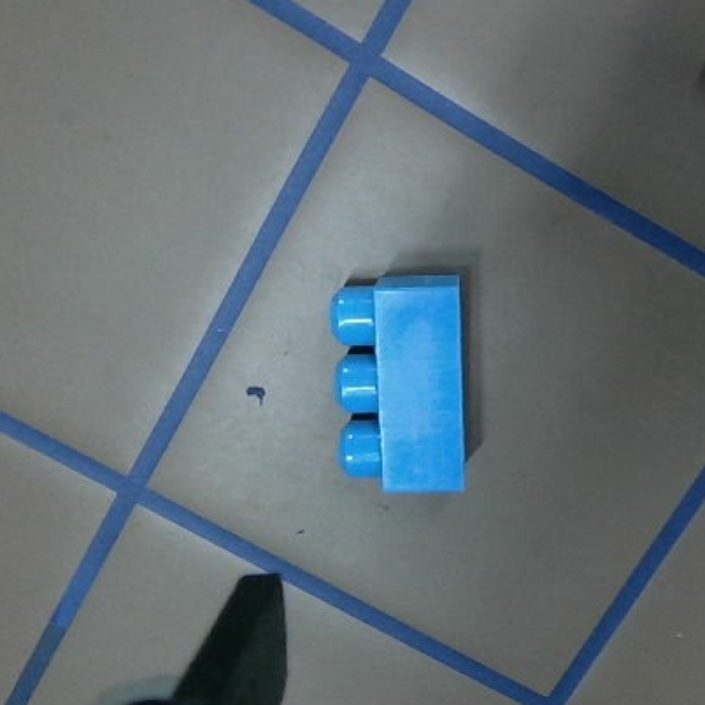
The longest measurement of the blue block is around 0.096 m.
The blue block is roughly 0.056 m across.
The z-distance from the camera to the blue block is 0.356 m.
